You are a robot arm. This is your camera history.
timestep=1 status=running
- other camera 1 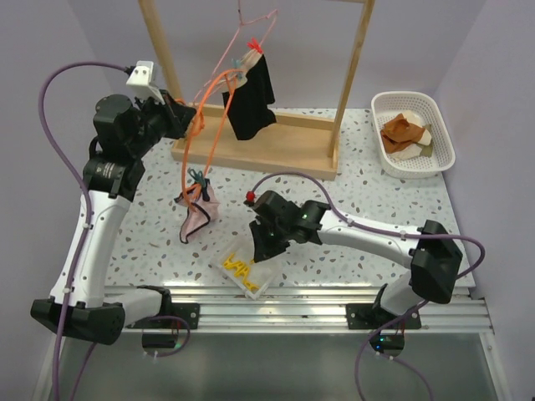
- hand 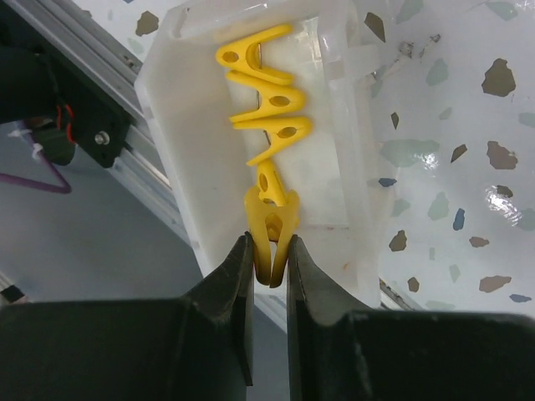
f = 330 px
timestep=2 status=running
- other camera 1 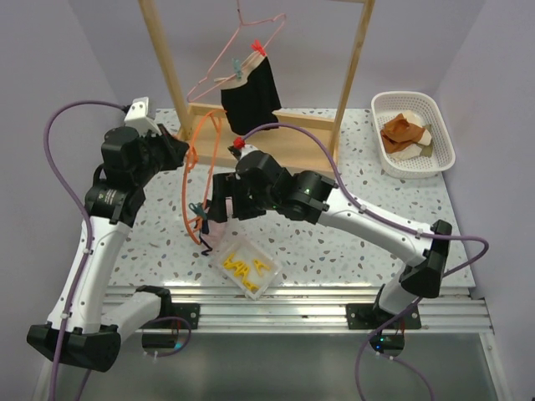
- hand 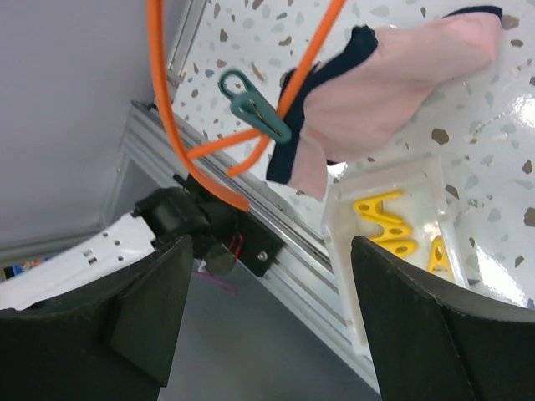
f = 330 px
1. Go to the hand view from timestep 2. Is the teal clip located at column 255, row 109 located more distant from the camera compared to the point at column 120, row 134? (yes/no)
no
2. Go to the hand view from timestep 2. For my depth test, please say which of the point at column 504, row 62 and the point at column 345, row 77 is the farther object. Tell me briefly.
The point at column 504, row 62, it's more distant.
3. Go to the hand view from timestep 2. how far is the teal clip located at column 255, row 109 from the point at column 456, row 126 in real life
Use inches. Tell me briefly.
They're about 9.8 inches apart.
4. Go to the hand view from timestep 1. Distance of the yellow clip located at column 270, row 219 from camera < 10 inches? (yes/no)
yes
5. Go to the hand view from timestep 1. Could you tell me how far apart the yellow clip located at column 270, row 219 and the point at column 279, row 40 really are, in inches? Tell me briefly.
The distance is about 5.2 inches.
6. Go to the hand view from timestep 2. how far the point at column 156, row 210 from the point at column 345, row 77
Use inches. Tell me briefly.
10.3 inches
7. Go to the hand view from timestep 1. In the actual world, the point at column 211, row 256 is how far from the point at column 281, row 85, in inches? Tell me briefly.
It comes to 4.9 inches.
